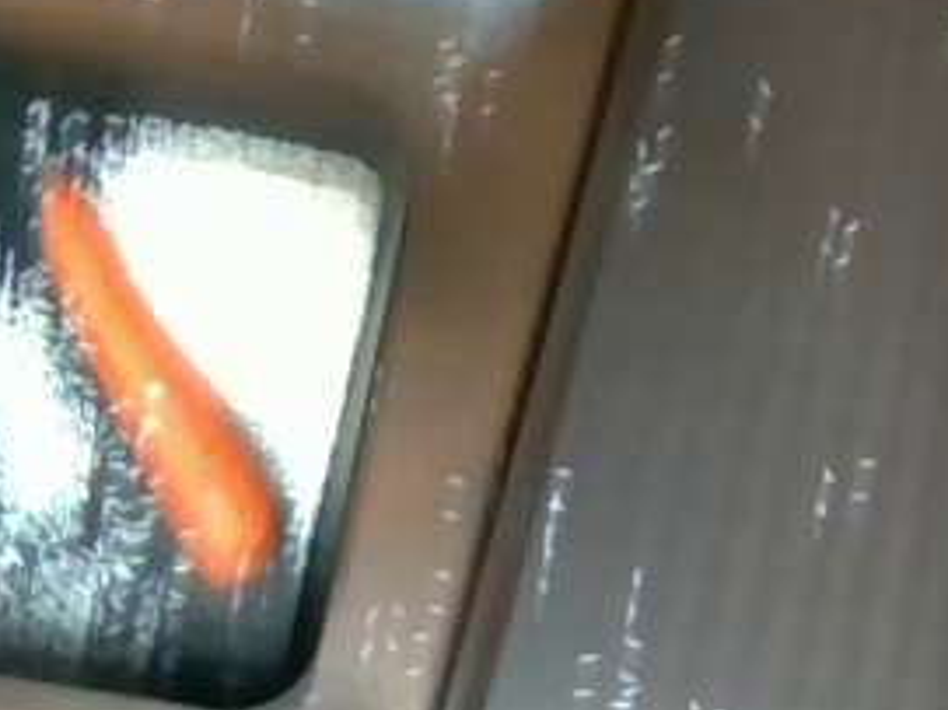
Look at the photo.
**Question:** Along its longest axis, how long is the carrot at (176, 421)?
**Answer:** Estimated 6 inches.

